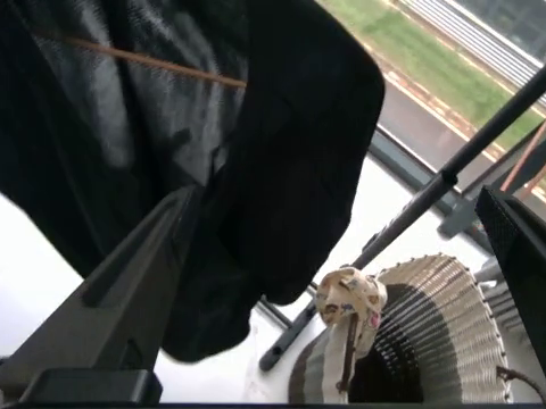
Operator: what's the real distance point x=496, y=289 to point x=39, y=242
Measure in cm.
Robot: 144.4
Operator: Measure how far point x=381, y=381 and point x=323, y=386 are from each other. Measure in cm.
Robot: 35.6
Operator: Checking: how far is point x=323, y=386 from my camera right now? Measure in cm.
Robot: 74.4
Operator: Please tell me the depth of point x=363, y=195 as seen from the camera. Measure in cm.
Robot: 138.1
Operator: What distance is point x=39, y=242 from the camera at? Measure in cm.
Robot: 108.2
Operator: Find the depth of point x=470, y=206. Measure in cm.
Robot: 129.2
